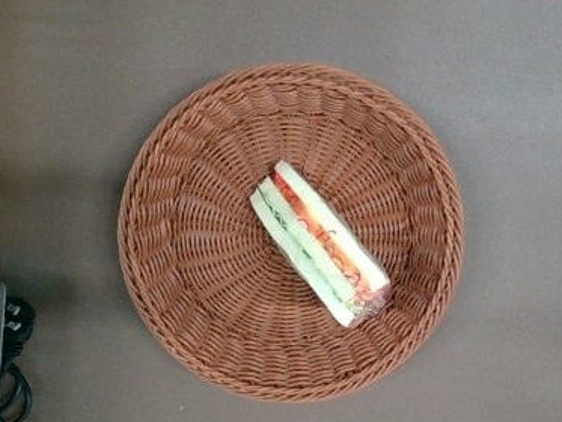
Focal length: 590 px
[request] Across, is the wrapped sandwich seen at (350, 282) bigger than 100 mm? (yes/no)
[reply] No.
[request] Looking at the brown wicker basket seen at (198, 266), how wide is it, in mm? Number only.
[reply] 291
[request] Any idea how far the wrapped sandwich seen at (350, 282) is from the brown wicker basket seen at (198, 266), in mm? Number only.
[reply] 170
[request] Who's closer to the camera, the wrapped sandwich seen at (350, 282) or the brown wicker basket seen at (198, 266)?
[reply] wrapped sandwich
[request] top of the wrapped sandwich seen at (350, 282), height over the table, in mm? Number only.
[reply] 130
